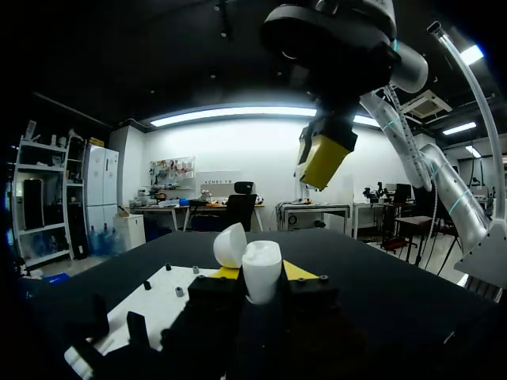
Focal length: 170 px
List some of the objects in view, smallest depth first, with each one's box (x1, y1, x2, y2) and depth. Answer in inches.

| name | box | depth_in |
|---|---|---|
| white cabinet | [114, 215, 146, 251] | 76.3 |
| black office chair | [223, 194, 257, 231] | 80.5 |
| white desk | [276, 203, 350, 234] | 88.2 |
| white desk | [353, 203, 383, 240] | 103.6 |

